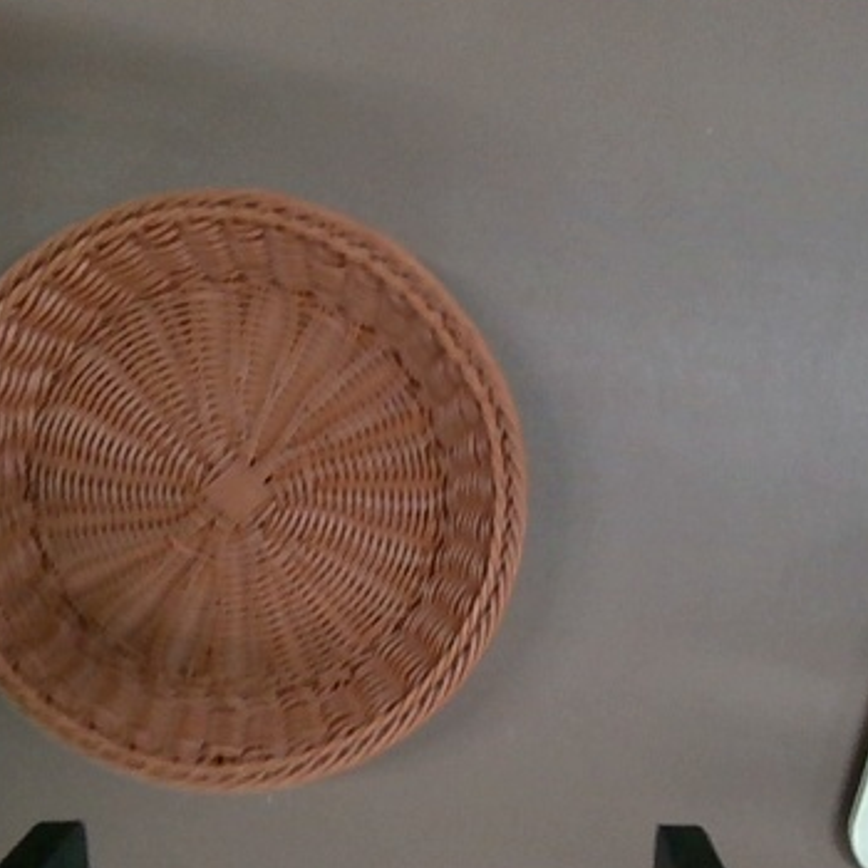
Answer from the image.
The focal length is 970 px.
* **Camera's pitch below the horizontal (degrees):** 87
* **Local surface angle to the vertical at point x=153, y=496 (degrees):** 90
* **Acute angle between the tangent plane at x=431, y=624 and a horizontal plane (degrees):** 56
